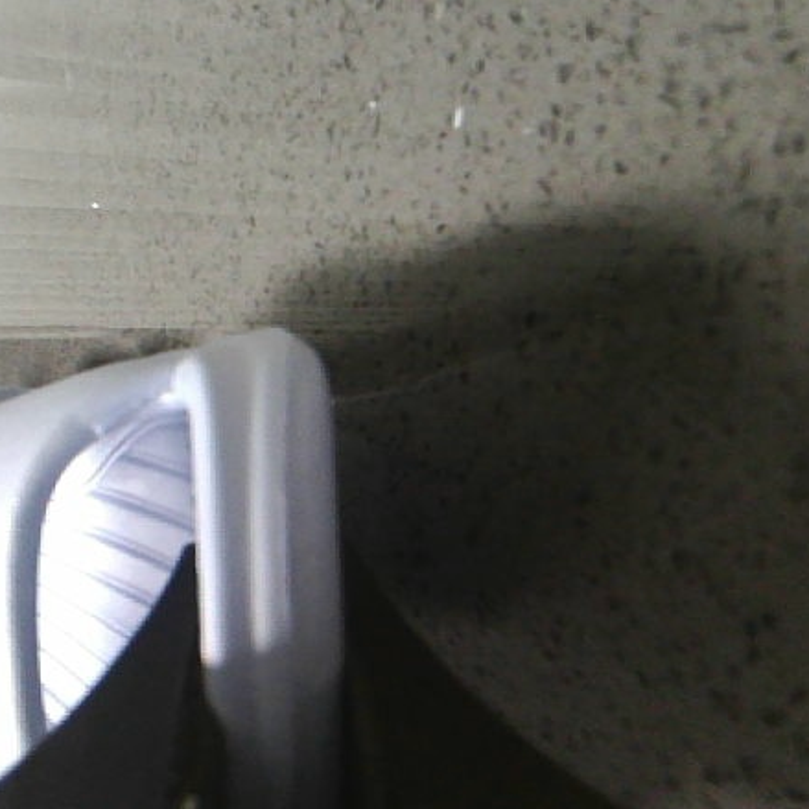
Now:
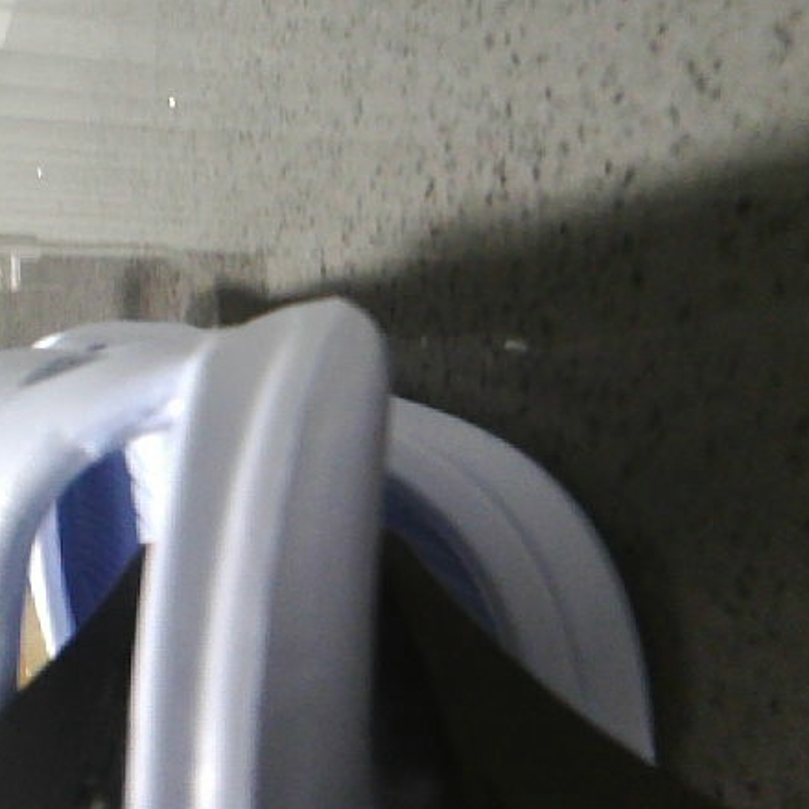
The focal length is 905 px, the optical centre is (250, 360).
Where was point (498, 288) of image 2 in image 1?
[361, 352]
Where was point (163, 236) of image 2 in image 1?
[87, 317]
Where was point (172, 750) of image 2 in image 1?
moved
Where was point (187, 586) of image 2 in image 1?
moved
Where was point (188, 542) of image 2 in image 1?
moved
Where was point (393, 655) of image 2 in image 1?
on the gripper
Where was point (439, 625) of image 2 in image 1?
on the gripper
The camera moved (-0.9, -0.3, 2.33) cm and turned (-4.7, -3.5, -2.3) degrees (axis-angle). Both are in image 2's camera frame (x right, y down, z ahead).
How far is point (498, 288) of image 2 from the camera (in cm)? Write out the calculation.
In image 1: (361, 352)
Lens distortion: small
Corrected for the turn = (361, 352) rotated by (4.7, 3.5, 2.3) degrees = (420, 283)
Disparity in x = 420 − 498 = -78 px
Pixels from centre = 420 − 250 = 170 px
Depth = (focal length × move right − pixels from centre × move ahead) / disparity = (905 × (-0.9) − 170 × 2.33) / (-78) = (-814.5 − 396.1) / (-78) = -1210.6 / (-78) = 15.5 cm
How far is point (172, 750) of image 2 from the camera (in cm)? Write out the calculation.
In image 1: it moved, so can't triangulate
Depth by eye ≈ 6.9 cm
